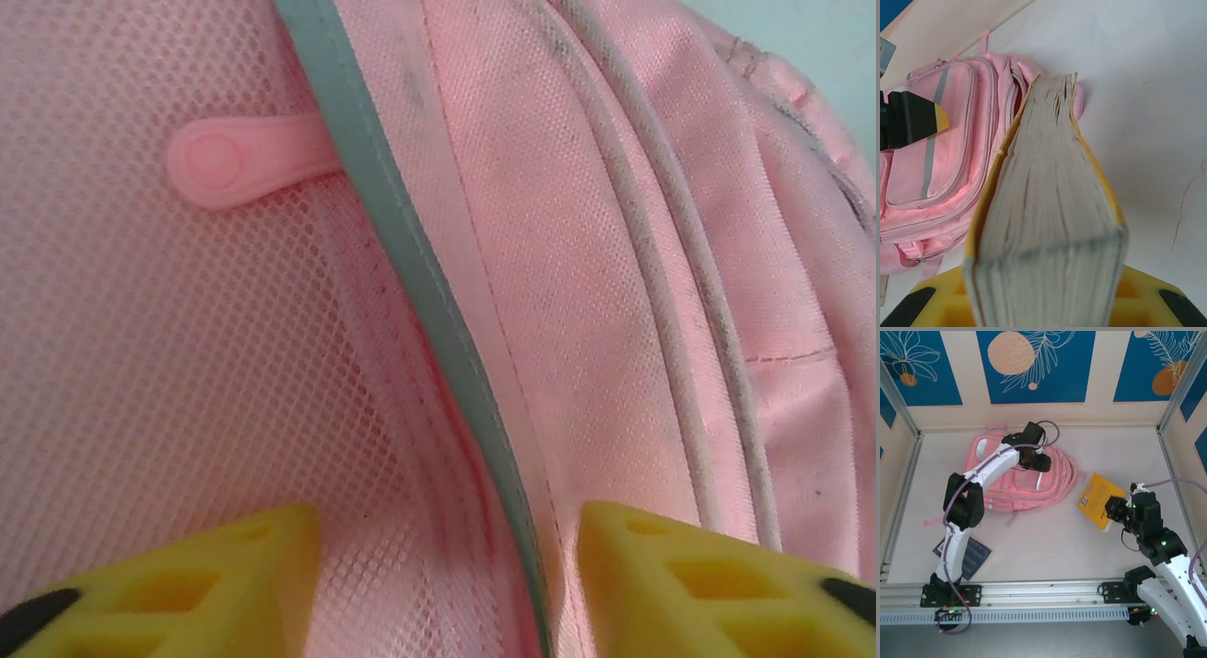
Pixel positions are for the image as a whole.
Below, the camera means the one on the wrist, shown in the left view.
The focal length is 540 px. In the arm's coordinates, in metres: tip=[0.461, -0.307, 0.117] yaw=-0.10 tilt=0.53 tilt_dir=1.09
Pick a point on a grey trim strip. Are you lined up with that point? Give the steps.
Grey trim strip: pixel (438, 343)
Spot straight below the gripper: (447, 529)
Offset right in the image ≈ -0.004 m
Offset up in the image ≈ 0.032 m
Image right, in the arm's axes = (cos(yaw), sin(yaw)) = (cos(-0.10), sin(-0.10)) = (0.995, -0.100)
Image up, in the arm's axes = (-sin(yaw), cos(yaw)) = (0.100, 0.995)
Move = offset right × image right + offset up × image up = -0.004 × (0.995, -0.100) + 0.032 × (0.100, 0.995) = (-0.001, 0.032) m
Target = tip + move = (0.461, -0.307) + (-0.001, 0.032) = (0.460, -0.275) m
Length of the move = √((-0.001)² + 0.032²) = 0.032 m
Lined up (within 0.02 m)? 0.032 ≥ 0.02, so no
